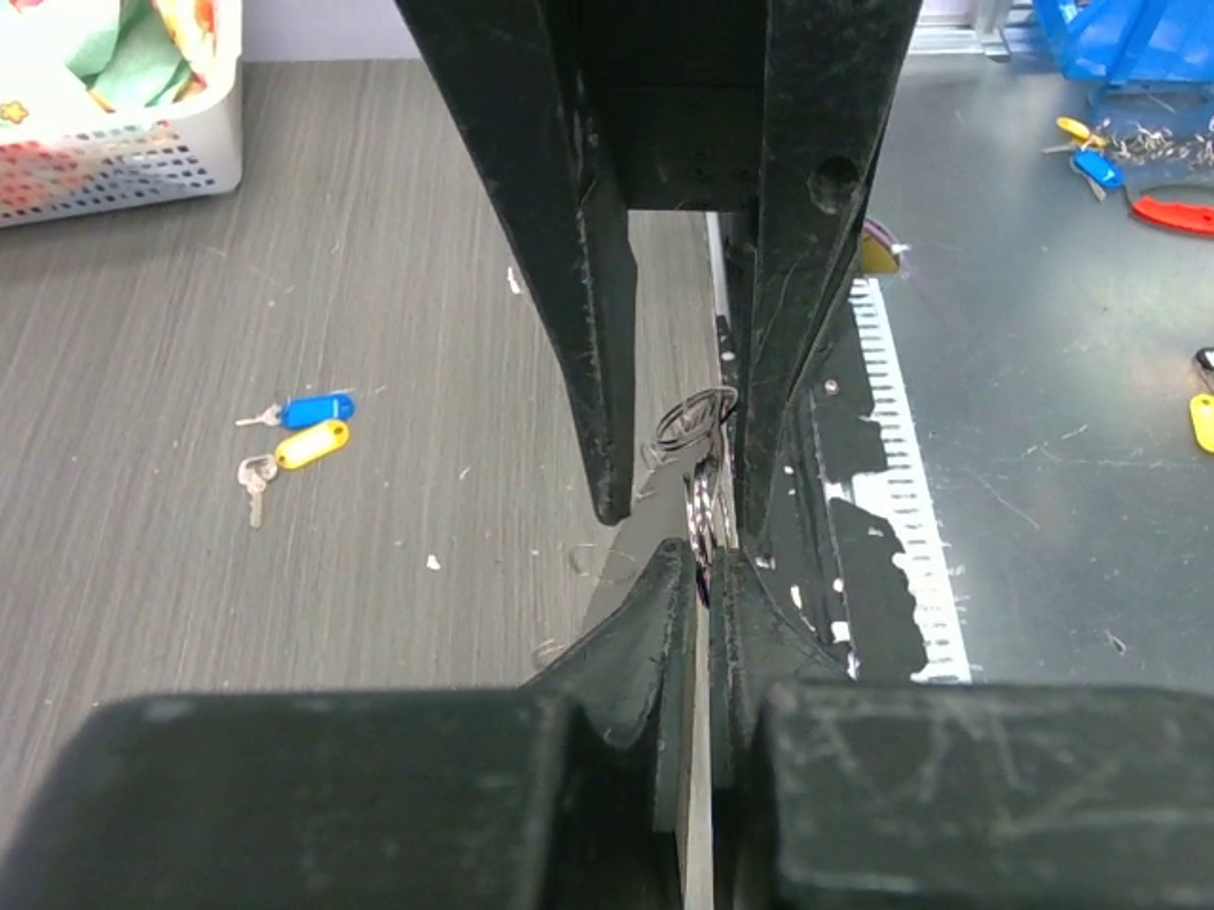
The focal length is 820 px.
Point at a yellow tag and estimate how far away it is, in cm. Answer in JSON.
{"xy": [1211, 425], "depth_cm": 57.0}
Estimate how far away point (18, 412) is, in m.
0.554
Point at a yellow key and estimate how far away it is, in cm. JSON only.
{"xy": [306, 446], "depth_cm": 54.6}
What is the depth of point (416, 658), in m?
0.479
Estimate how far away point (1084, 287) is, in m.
0.636
